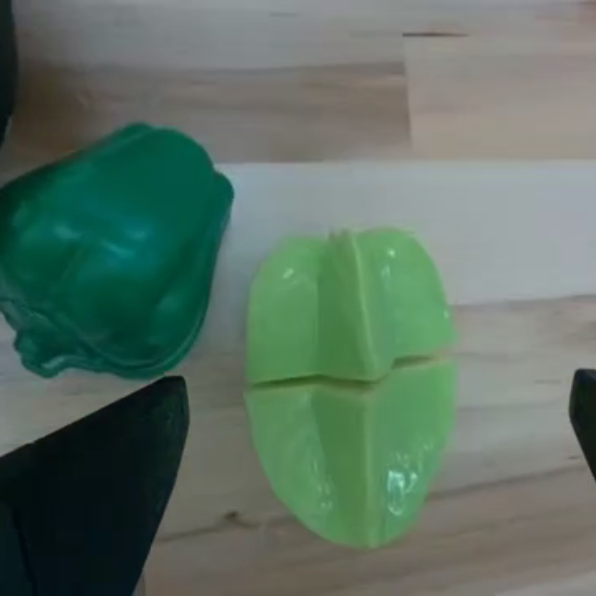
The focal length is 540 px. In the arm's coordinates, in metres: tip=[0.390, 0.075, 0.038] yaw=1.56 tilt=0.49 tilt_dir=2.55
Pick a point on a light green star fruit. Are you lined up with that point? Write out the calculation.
Light green star fruit: at (353, 384)
Where the gripper would land: (367, 394)
Error right in the picture: about -0.003 m
Error up in the picture: about 0.002 m
Picture right, in the arm's axes = (cos(yaw), sin(yaw)) = (cos(1.56), sin(1.56)) = (0.011, 1.000)
Picture up, in the arm's axes = (-sin(yaw), cos(yaw)) = (-1.000, 0.011)
Move = error right * picture right + error up * picture up = -0.003 * (0.011, 1.000) + 0.002 * (-1.000, 0.011) = (-0.002, -0.003) m
Goal = tip + move = (0.390, 0.075) + (-0.002, -0.003) = (0.388, 0.072) m
Distance to move = sqrt((-0.002)^2 + (-0.003)^2) = 0.004 m
Lined up (within 0.02 m)? 0.004 < 0.02, so yes
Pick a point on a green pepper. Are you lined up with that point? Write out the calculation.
Green pepper: at (105, 249)
Where the gripper would land: (367, 394)
Error right in the picture: about -0.052 m
Error up in the picture: about 0.029 m
Picture right, in the arm's axes = (cos(yaw), sin(yaw)) = (cos(1.56), sin(1.56)) = (0.011, 1.000)
Picture up, in the arm's axes = (-sin(yaw), cos(yaw)) = (-1.000, 0.011)
Move = error right * picture right + error up * picture up = -0.052 * (0.011, 1.000) + 0.029 * (-1.000, 0.011) = (-0.030, -0.052) m
Goal = tip + move = (0.390, 0.075) + (-0.030, -0.052) = (0.360, 0.023) m
Distance to move = sqrt((-0.030)^2 + (-0.052)^2) = 0.060 m
Lined up (within 0.02 m)? 0.060 >= 0.02, so no
